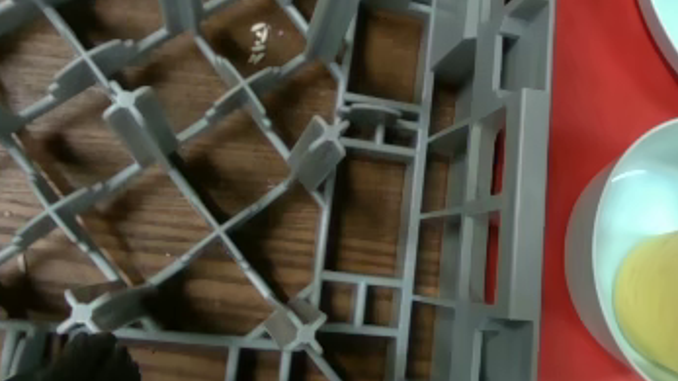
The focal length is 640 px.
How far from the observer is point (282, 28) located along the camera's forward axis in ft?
0.885

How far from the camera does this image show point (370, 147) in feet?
0.835

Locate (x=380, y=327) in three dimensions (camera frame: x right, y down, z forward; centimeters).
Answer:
(1.7, 5.2, 24.7)

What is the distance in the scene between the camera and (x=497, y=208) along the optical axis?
0.613 feet

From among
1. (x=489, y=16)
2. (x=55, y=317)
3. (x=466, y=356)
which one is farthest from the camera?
(x=55, y=317)

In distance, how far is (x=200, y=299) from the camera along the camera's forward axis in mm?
251

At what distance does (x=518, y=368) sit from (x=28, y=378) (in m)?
0.127

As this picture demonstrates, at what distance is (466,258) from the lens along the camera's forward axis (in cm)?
20.7

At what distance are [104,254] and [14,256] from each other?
2.8 centimetres

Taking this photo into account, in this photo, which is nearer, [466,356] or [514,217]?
[514,217]

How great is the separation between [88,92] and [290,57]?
0.077 m

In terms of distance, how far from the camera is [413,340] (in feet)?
0.836

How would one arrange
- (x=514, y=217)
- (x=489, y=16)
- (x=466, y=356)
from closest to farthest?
(x=514, y=217), (x=466, y=356), (x=489, y=16)

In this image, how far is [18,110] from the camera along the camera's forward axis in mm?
252

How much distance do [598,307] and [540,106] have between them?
95 mm

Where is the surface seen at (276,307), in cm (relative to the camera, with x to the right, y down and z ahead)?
(-2.1, 4.2, 24.0)

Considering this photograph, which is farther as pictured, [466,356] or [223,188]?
[223,188]

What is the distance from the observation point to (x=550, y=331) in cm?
27.3

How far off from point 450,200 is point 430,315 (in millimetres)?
50

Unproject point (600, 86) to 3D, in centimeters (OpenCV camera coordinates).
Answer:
(12.7, -5.0, 29.1)

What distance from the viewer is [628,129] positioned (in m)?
0.290

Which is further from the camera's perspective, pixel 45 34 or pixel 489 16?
pixel 45 34

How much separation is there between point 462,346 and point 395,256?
0.232ft
